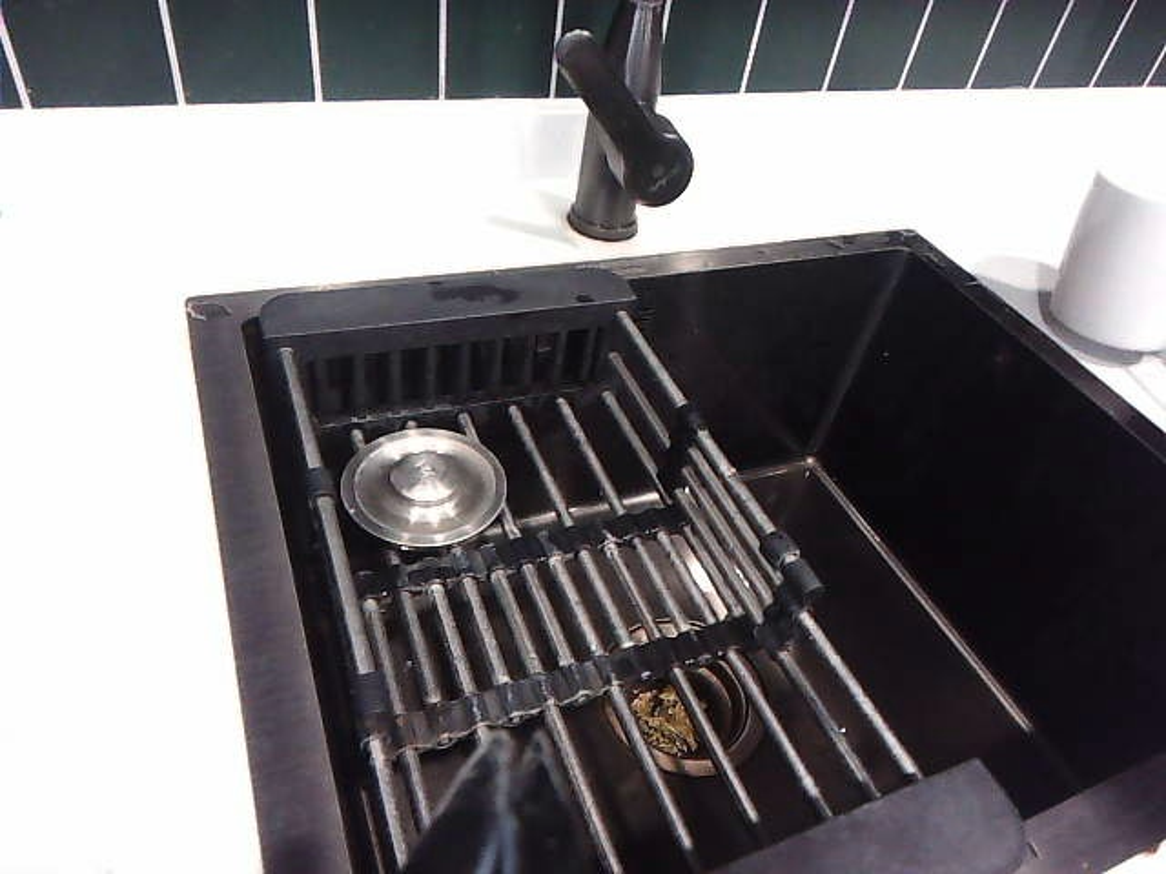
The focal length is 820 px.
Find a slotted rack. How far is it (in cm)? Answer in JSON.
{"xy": [685, 554], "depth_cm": 45.9}
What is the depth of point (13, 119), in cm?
44.7
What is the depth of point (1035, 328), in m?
0.540
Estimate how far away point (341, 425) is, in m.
0.476
